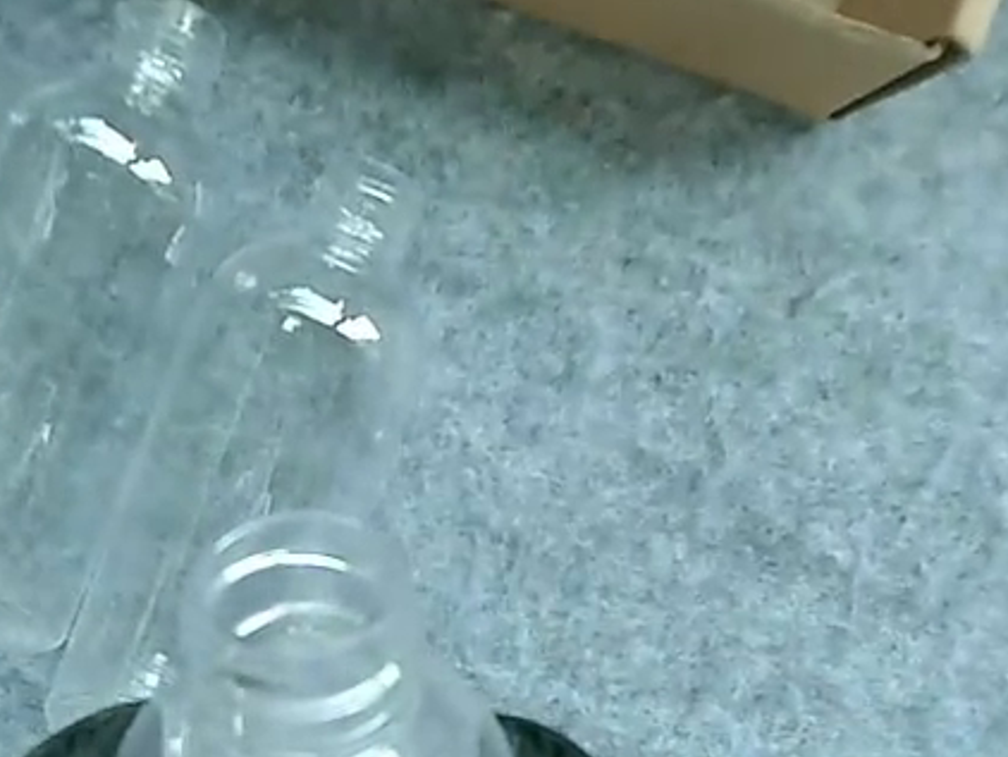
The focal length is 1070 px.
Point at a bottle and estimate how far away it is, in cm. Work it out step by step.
Position in the image: (283, 409)
Endpoints: (150, 416), (372, 505)
Span in pixels = √((372 - 150)² + (505 - 416)²) = 239 px
Real span ≈ 4.7 cm
Depth = focal length · real span / span in pixels = 1070 · 4.7 / 239 = 21.0 cm
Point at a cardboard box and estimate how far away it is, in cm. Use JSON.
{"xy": [822, 39], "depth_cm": 17.5}
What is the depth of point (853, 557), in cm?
22.1
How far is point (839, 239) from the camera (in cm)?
21.4
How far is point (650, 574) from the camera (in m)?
0.219
